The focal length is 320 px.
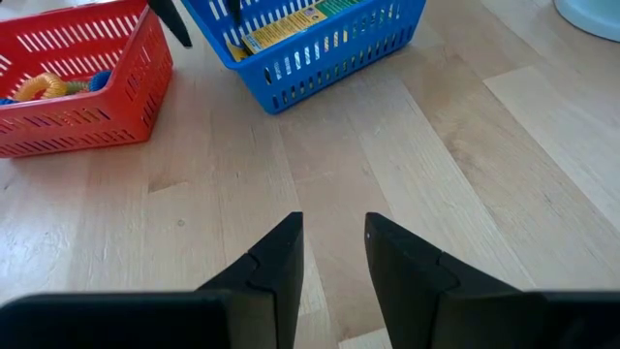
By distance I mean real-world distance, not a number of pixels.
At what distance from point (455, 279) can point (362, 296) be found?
3.74 inches

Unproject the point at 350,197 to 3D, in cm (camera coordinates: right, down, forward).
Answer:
(2.3, 1.3, 18.0)

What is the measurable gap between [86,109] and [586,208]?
0.284 m

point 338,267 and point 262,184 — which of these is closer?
point 338,267

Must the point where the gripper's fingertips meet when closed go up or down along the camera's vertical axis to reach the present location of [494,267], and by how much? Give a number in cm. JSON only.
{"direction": "down", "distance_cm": 2.6}

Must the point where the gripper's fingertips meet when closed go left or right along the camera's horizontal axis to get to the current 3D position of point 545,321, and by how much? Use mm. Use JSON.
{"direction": "right", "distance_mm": 17}

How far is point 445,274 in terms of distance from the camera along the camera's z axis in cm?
6.5

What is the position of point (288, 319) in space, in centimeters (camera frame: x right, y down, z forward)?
(-0.5, 3.3, 7.2)

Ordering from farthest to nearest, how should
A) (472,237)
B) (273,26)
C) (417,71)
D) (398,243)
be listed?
(273,26) → (417,71) → (472,237) → (398,243)

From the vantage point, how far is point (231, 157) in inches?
8.33

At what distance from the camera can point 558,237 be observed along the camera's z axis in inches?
5.89

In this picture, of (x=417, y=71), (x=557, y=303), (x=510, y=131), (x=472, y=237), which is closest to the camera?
(x=557, y=303)

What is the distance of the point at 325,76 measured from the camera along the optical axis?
0.224 metres

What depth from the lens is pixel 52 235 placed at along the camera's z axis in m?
0.200

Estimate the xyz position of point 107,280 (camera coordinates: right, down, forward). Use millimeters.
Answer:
(-114, 60, 176)

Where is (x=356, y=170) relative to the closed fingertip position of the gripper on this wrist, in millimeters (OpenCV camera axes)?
(18, -21, 81)

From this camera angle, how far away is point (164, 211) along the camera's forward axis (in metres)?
0.196

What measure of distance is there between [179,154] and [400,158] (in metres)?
0.149

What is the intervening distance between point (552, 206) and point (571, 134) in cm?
5.2

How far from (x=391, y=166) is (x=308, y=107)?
7.6cm

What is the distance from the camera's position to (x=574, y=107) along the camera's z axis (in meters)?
0.188

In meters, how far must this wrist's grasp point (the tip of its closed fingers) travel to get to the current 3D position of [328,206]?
0.071

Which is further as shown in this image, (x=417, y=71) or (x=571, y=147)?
(x=417, y=71)

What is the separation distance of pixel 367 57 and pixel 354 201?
0.114 m

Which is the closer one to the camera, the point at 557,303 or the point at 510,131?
the point at 557,303

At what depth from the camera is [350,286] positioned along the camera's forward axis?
0.154 metres

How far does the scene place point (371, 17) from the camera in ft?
0.663
